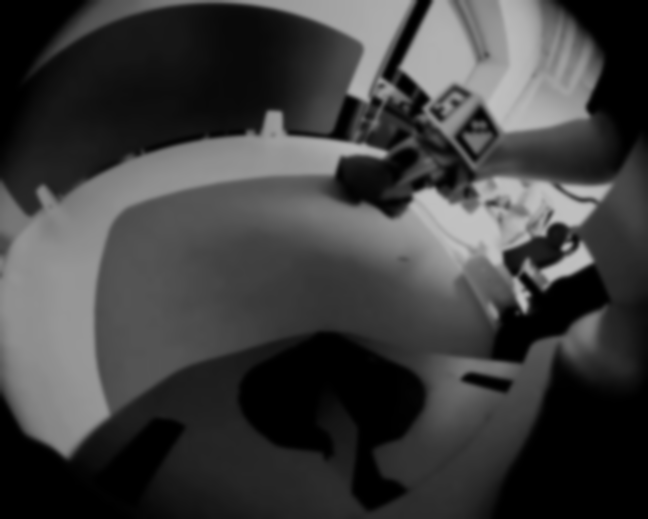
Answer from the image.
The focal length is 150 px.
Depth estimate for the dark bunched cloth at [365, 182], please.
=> 17.7 cm
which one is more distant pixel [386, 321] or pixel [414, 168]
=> pixel [414, 168]
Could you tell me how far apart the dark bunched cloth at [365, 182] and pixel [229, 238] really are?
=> 16.6 cm
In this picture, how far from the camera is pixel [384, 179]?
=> 17.1 cm
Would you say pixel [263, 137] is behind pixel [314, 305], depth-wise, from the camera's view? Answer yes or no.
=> yes
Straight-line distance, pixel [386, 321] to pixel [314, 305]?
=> 7.4 cm
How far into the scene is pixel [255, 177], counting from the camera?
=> 18.1 cm
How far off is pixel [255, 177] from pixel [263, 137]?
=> 16.4 cm
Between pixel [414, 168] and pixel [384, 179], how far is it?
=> 4.5 cm
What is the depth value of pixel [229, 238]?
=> 12.7 cm
